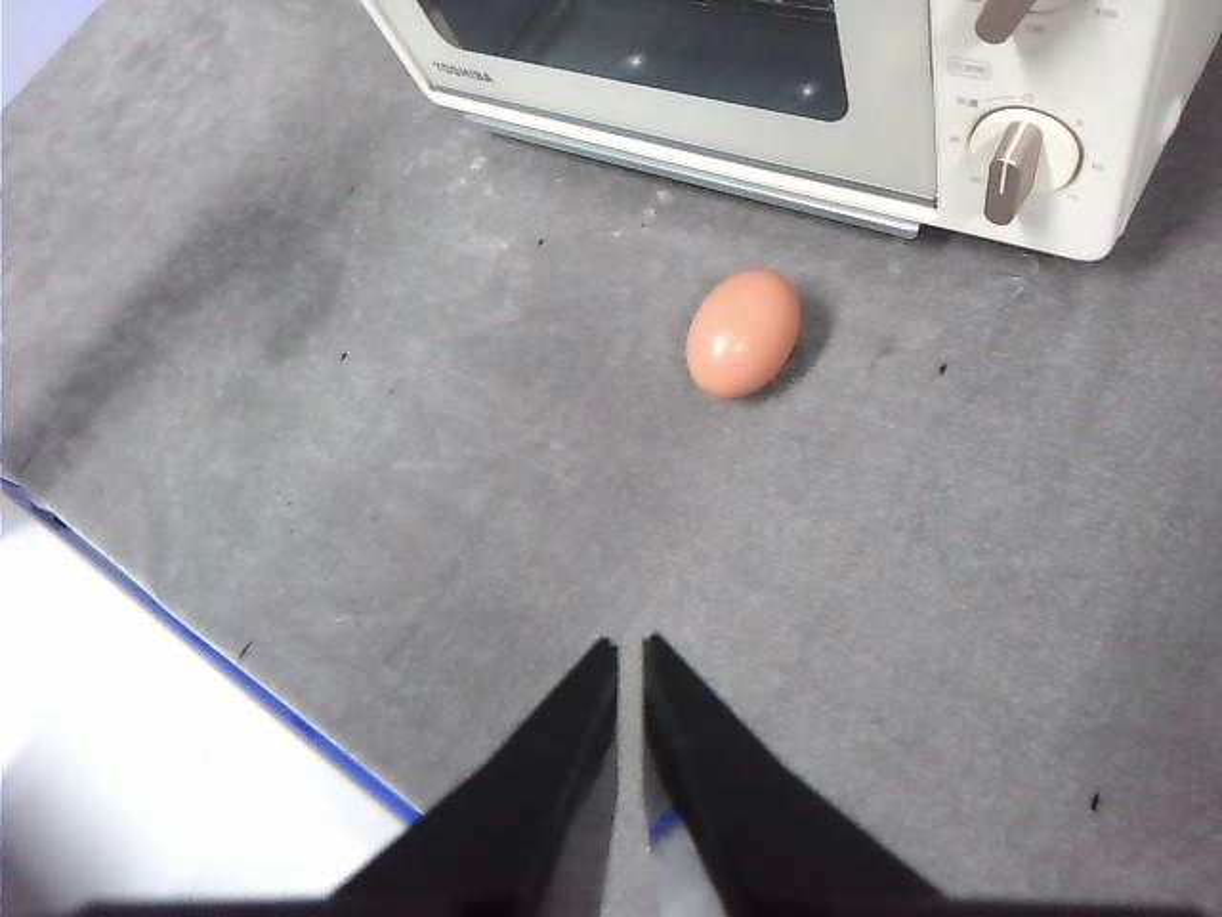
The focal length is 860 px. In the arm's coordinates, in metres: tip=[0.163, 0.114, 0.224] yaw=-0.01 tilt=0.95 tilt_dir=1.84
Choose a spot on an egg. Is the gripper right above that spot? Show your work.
Egg: pixel (745, 329)
Going straight down, the gripper lands at: (843, 835)
Error right in the image ≈ -0.011 m
Error up in the image ≈ 0.184 m
Image right, in the arm's axes = (cos(yaw), sin(yaw)) = (cos(-0.01), sin(-0.01)) = (1.000, -0.010)
Image up, in the arm's axes = (-sin(yaw), cos(yaw)) = (0.010, 1.000)
Move = error right × image right + error up × image up = -0.011 × (1.000, -0.010) + 0.184 × (0.010, 1.000) = (-0.009, 0.184) m
New position = tip + move = (0.163, 0.114) + (-0.009, 0.184) = (0.154, 0.298) m
Distance to move = √((-0.009)² + 0.184²) = 0.184 m
Lined up (within 0.02 m)? 0.184 ≥ 0.02, so no
